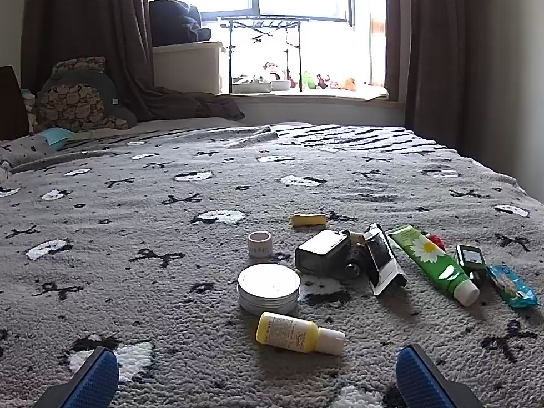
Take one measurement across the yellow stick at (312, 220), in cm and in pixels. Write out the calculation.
Real size ≈ 5.9 cm
Edges: (291, 220), (326, 220)
Size in the image = 326 − 291 = 35 px
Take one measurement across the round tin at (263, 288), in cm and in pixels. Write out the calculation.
Real size ≈ 6.7 cm
Edges: (237, 289), (300, 288)
Size in the image = √((300 − 237)² + (289 − 288)²) = 63 px
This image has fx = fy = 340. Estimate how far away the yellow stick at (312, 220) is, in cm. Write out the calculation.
Distance = focal length × real size / size in the image = 340 × 5.9 / 35 = 57.3 cm
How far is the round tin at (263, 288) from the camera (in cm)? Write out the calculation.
Distance = focal length × real size / size in the image = 340 × 6.7 / 63 = 36.2 cm
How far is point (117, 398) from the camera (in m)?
0.26
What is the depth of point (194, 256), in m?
0.48
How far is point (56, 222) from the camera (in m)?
0.61
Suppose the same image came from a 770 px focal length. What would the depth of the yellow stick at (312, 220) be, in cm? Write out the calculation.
Distance = focal length × real size / size in the image = 770 × 5.9 / 35 = 129.8 cm
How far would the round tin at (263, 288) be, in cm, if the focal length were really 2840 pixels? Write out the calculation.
Distance = focal length × real size / size in the image = 2840 × 6.7 / 63 = 302.0 cm
